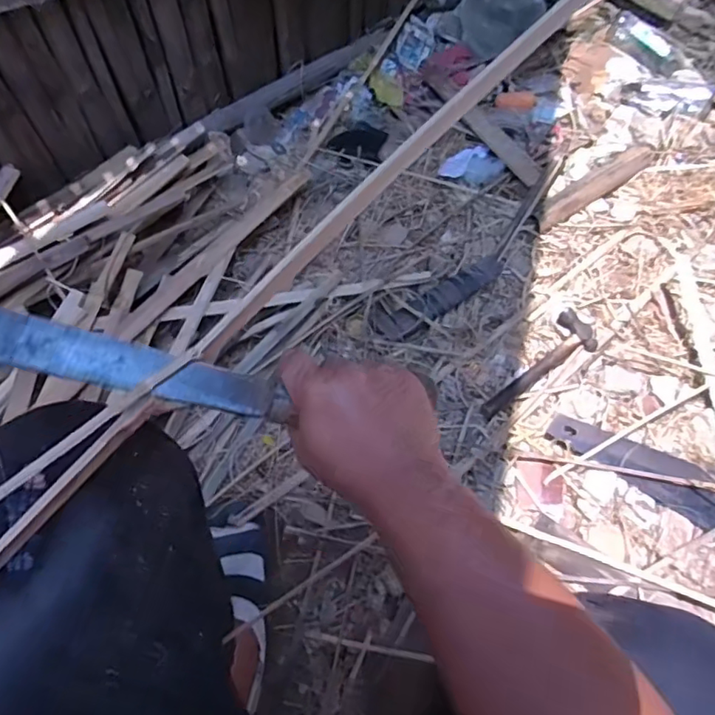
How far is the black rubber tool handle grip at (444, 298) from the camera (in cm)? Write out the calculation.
Edge pixels: (371, 326), (503, 266)
Physical size ≈ 23.5 cm
Size in the image = √((503 − 371)² + (326 − 266)²) = 145 px
Focal length ≈ 570 px
Distance = focal length × physical size / size in the image = 570 × 23.5 / 145 = 92.4 cm
